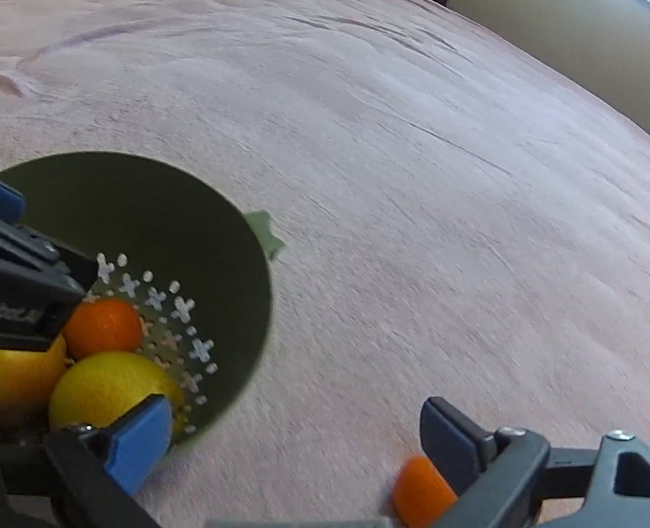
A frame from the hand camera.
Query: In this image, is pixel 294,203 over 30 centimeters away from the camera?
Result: yes
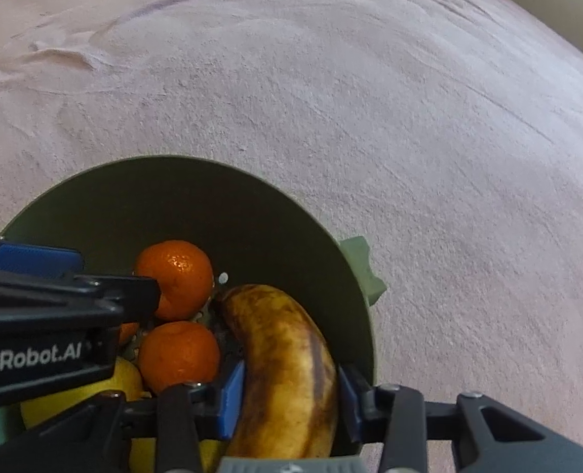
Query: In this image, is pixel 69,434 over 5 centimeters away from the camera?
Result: yes
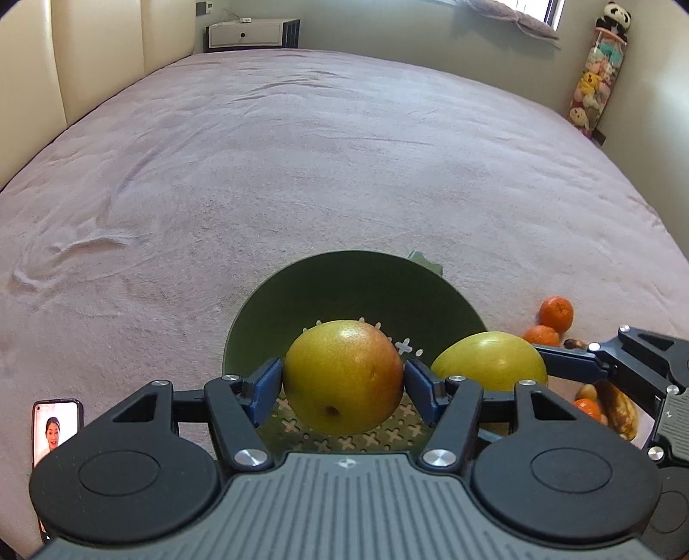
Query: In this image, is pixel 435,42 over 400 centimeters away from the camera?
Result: no
